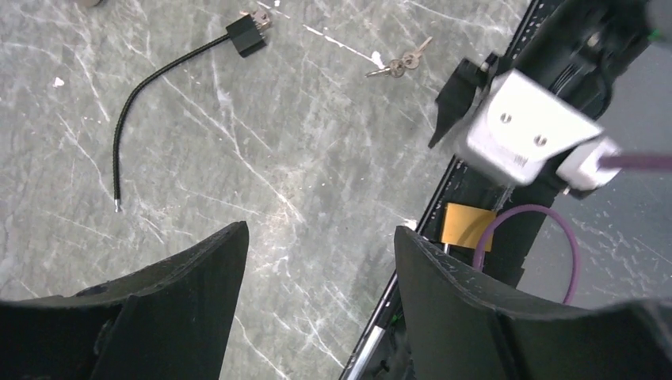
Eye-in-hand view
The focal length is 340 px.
Question: From the tips of the fingers, how far forward along the approach axis is the key located at (411,55), in inches? Tell me briefly.
Answer: 11.1 in from the fingertips.

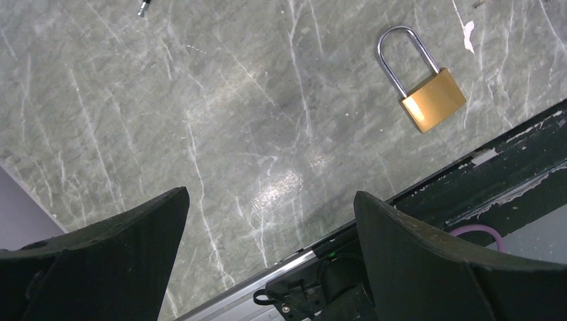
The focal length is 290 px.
Question: From the tips of the fingers, how far forward along the approach axis is the padlock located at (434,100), in inches? Tell me briefly.
Answer: 6.5 in from the fingertips.

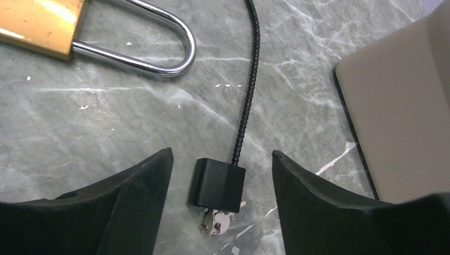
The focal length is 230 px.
Question: From the tips of the fingers, how far forward along the approach axis is the brass padlock, in inches? Tell me briefly.
Answer: 1.3 in from the fingertips.

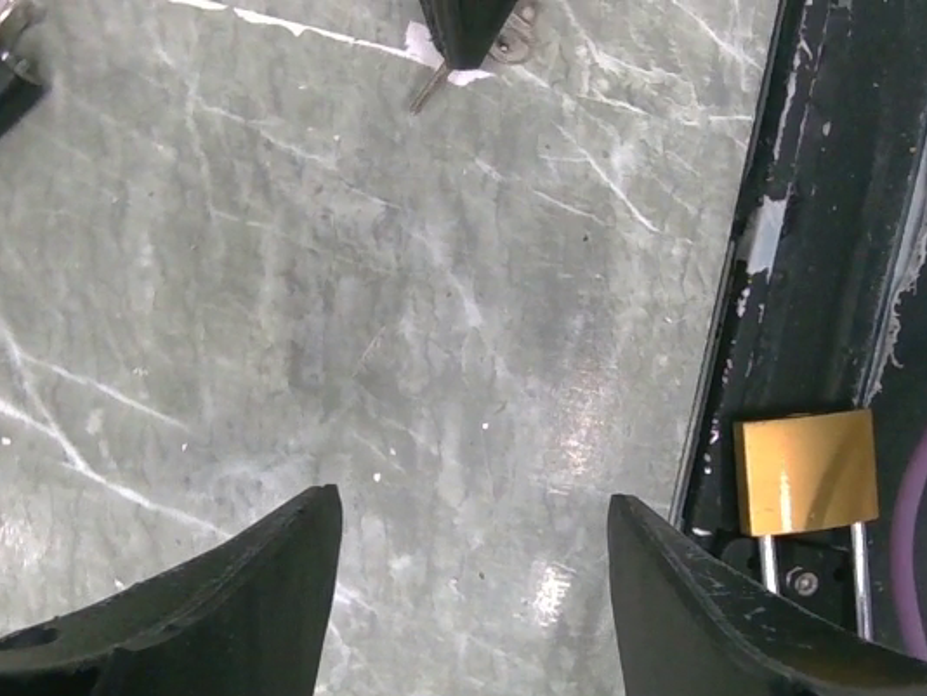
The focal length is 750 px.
Question: From the tips of the fingers, how far forward along the approach axis is the thin key, in inches? Tell me briefly.
Answer: 7.1 in from the fingertips.

